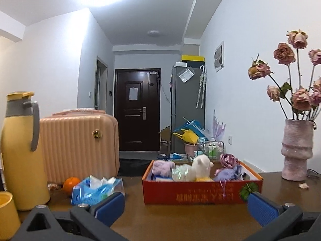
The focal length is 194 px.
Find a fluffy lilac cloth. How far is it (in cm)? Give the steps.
Location: (163, 167)
Edge pixels: (151, 168), (172, 169)
Span in the image = √((172 - 151)² + (169 - 168)²) = 21 px
Physical span ≈ 5.8 cm
Depth = focal length · physical span / span in the image = 194 · 5.8 / 21 = 53.6 cm
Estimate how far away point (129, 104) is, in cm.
461.8
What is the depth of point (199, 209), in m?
0.475
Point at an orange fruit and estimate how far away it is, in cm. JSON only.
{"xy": [71, 182], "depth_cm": 49.3}
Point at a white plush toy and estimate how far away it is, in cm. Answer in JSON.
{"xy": [201, 166], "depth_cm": 54.0}
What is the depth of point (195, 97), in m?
3.140
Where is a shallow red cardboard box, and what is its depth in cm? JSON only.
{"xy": [201, 196], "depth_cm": 49.8}
